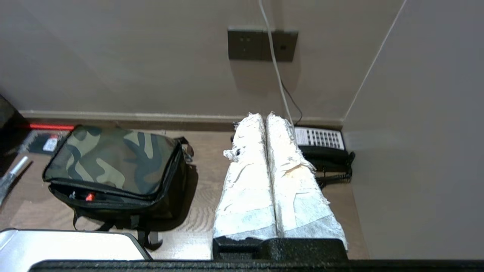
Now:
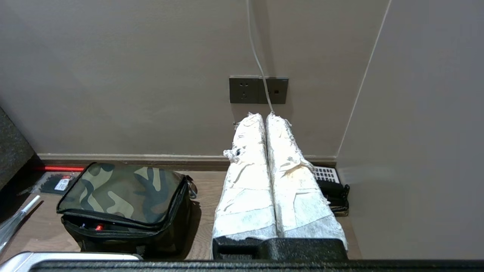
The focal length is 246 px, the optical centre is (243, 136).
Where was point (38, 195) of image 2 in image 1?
[26, 156]
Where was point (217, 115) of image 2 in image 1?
[213, 72]
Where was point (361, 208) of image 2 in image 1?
[365, 178]
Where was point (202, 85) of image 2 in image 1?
[195, 38]
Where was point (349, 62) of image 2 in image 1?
[374, 13]
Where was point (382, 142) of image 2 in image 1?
[400, 113]
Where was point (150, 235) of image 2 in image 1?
[144, 206]
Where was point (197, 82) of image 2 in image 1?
[190, 34]
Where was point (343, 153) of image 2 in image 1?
[351, 117]
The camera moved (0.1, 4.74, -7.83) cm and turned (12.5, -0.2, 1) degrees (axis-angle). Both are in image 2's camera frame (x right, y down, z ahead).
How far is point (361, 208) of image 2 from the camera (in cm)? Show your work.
Same point in image 1: (365, 178)
Lens distortion: small
With the camera's turn undone = (365, 178) rotated by (-12.5, 0.2, -1) degrees = (375, 234)
Parallax in y = 234 - 208 = 26 px
Pixels from centre = 234 - 136 = 98 px
Depth = (focal length * move down - pixels from centre * move ahead) / parallax = (246 * 4.74 - 98 * (-7.83)) / 26 = (1166.04 - (-767.34)) / 26 = 1933.38 / 26 = 74.4 cm
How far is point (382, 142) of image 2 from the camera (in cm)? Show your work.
Same point in image 1: (400, 113)
Lens distortion: small
With the camera's turn undone = (400, 113) rotated by (-12.5, 0.2, -1) degrees = (402, 164)
Parallax in y = 164 - 142 = 22 px
Pixels from centre = 164 - 136 = 28 px
Depth = (focal length * move down - pixels from centre * move ahead) / parallax = (246 * 4.74 - 28 * (-7.83)) / 22 = (1166.04 - (-219.24)) / 22 = 1385.28 / 22 = 63.0 cm
